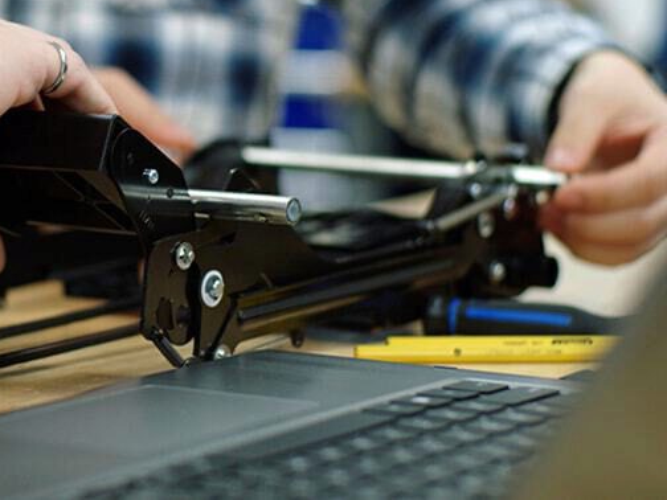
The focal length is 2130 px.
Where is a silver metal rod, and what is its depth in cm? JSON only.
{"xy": [400, 167], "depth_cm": 120.1}
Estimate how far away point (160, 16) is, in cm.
150.1
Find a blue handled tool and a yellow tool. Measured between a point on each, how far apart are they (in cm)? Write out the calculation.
Blue handled tool: at (512, 318), depth ≈ 103.5 cm
Yellow tool: at (490, 348), depth ≈ 98.1 cm
Offset across the image ≈ 2.2 cm
Depth offset = 103.5 - 98.1 = 5.4 cm
Total distance = √(offset across the image² + depth offset²) = √(2.2² + 5.4²) = 5.8 cm
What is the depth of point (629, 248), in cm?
122.5
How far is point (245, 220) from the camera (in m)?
0.952
